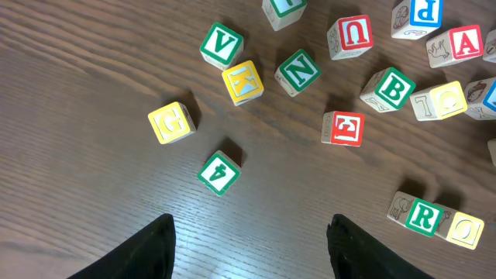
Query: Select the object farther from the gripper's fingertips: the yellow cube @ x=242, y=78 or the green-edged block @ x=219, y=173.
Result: the yellow cube
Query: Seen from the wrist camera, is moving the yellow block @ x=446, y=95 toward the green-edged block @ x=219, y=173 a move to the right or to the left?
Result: left
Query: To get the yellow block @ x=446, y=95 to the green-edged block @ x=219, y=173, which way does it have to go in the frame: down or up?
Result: down
